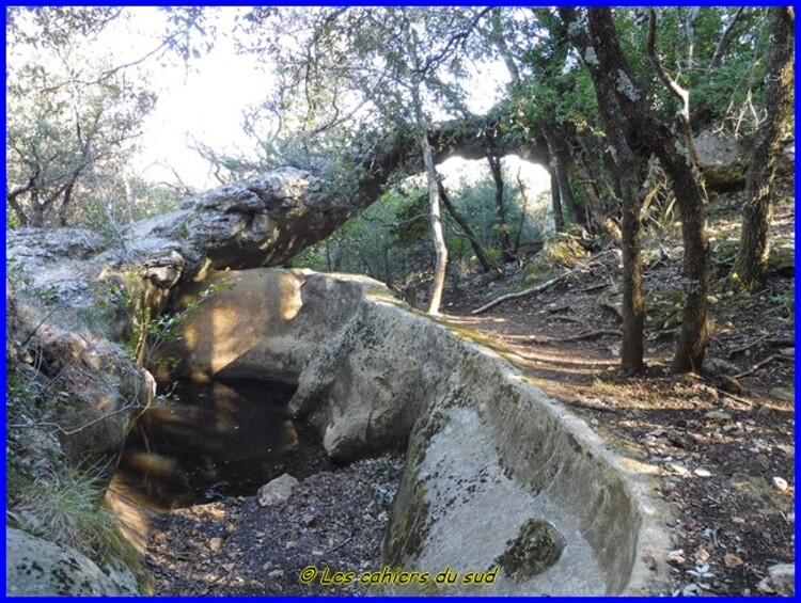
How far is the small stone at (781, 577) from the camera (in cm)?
299.0
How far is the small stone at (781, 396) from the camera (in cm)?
540.6
